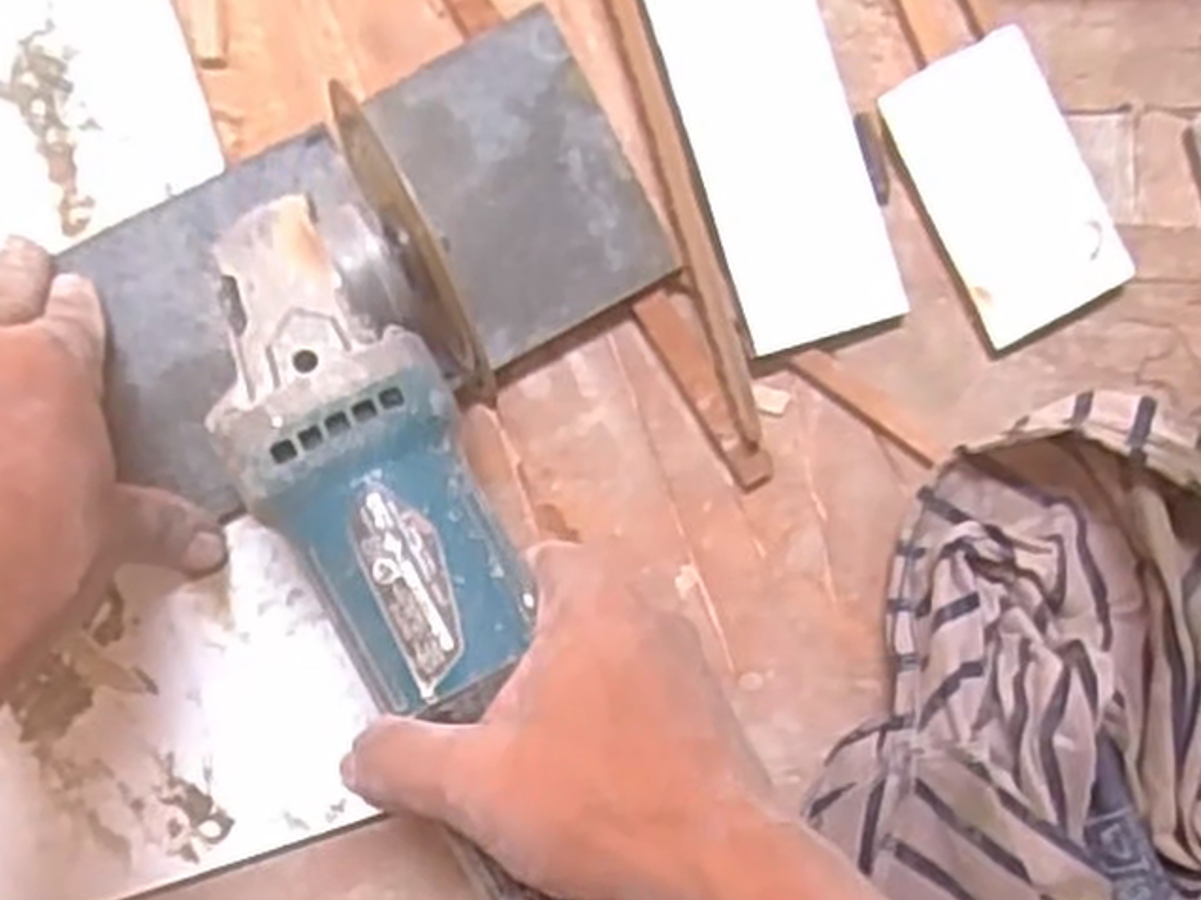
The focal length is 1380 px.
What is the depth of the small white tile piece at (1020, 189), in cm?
47.0
